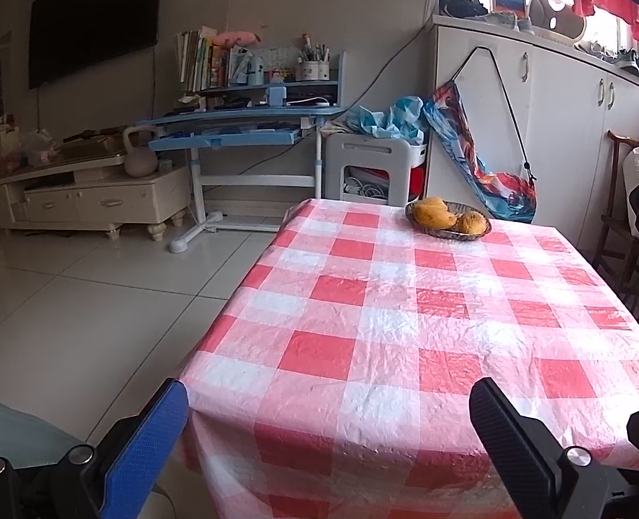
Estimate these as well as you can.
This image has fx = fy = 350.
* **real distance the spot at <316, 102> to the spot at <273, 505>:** 1.374 metres.
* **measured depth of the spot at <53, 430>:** 0.370 metres.
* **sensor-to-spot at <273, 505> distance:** 0.267 metres.
